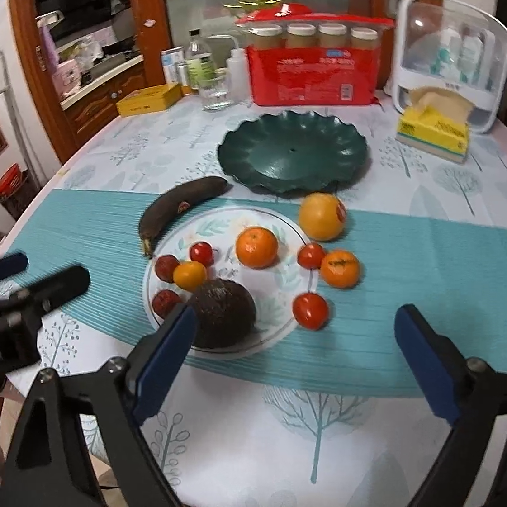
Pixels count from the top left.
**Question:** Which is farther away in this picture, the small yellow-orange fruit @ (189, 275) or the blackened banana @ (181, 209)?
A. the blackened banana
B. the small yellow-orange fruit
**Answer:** A.

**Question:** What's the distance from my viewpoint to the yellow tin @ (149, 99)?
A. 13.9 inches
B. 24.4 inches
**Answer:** B.

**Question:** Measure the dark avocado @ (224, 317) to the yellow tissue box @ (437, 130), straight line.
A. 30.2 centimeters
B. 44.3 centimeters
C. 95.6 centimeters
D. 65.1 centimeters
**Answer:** B.

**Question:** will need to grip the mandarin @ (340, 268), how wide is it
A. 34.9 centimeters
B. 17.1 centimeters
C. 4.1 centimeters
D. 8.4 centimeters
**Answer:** C.

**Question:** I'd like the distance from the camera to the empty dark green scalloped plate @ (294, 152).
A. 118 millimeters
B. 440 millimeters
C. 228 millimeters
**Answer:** B.

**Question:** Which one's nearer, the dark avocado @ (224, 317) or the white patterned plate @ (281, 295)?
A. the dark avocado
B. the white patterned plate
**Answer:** A.

